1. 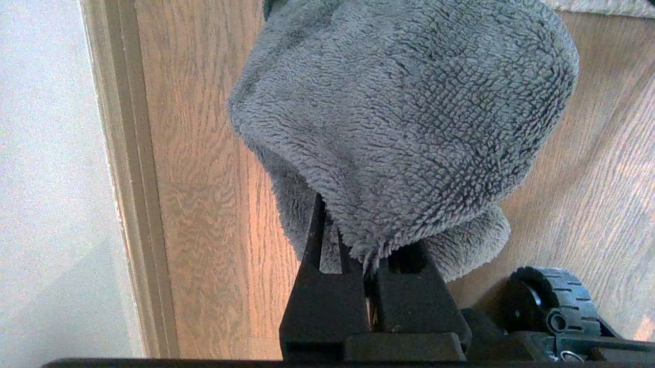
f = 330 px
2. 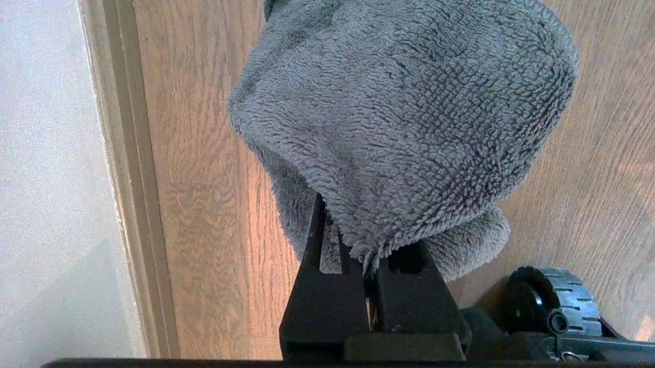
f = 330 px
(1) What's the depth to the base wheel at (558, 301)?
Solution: 43.4 centimeters
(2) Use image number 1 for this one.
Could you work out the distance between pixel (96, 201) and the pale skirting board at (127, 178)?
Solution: 4.9 centimeters
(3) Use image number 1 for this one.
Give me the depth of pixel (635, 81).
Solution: 43.3 centimeters
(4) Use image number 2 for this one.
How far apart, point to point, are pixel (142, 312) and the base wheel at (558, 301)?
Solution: 62.2 centimeters
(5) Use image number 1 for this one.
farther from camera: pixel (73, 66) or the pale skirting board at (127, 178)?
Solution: the pale skirting board at (127, 178)
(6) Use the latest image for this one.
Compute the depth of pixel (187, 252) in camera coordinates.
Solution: 56.1 centimeters
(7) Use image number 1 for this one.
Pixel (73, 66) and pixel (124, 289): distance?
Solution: 32.4 centimeters
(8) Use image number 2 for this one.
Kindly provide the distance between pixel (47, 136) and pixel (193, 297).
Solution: 36.9 centimeters
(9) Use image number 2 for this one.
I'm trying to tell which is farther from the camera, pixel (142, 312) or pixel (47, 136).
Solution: pixel (142, 312)
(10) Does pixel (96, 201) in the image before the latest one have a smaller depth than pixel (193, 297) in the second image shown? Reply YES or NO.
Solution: YES
